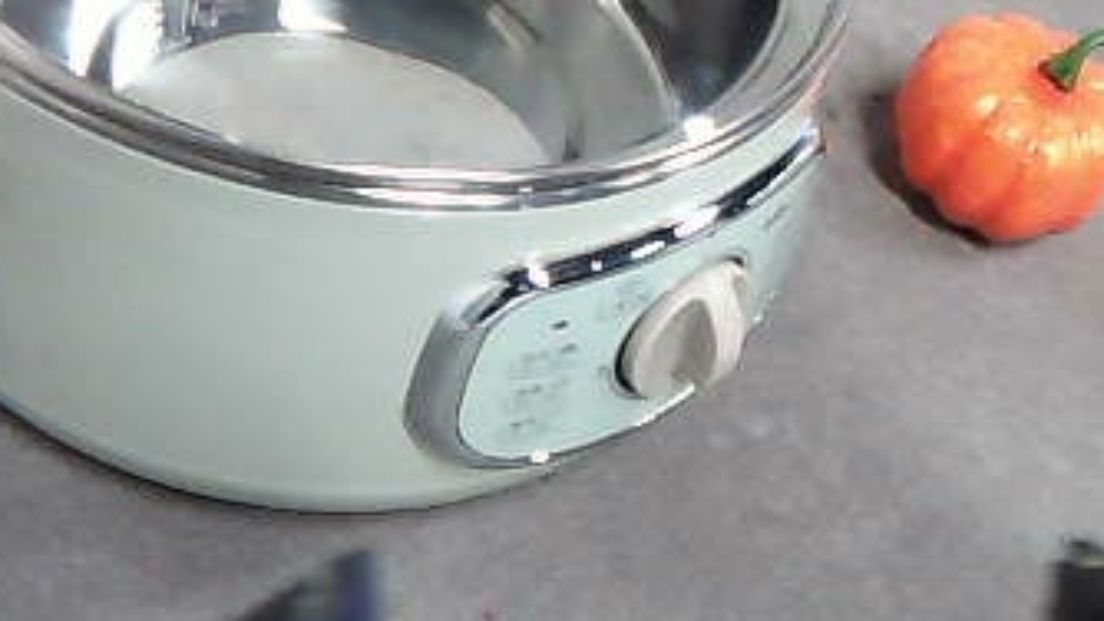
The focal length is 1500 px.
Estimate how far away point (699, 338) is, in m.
0.34
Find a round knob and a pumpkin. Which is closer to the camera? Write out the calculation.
Round knob: at (682, 341), depth ≈ 34.6 cm
Pumpkin: at (1013, 123), depth ≈ 49.8 cm
Compare the depths: 34.6 < 49.8
Closer to the camera: round knob
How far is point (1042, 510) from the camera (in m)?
0.46
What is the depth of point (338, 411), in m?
0.33
